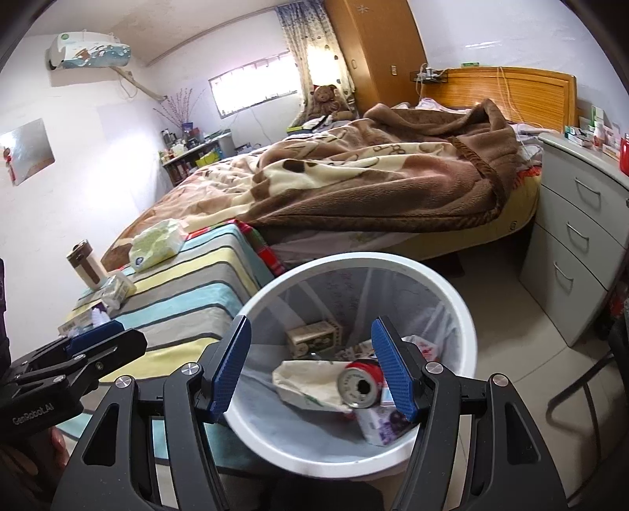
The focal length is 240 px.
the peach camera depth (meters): not in frame
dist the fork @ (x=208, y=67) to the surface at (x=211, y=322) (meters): not in this picture
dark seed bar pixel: dark seed bar not visible
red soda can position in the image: (x=360, y=383)
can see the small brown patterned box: Y
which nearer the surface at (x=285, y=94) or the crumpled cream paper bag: crumpled cream paper bag
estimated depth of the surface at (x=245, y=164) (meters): 1.230
